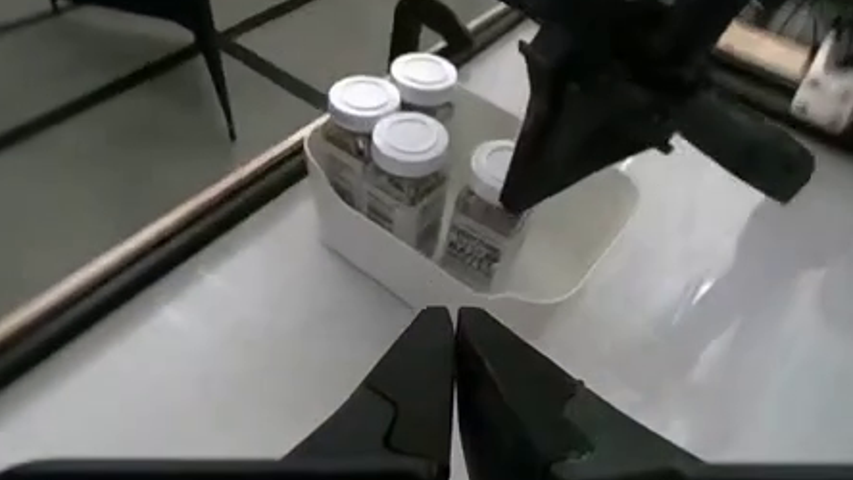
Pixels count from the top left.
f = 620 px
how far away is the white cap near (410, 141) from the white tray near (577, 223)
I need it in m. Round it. 0.15 meters.
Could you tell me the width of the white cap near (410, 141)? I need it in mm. 43 millimeters.
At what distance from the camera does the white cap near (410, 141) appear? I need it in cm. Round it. 35 centimeters.
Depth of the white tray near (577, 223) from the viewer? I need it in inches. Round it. 17 inches.
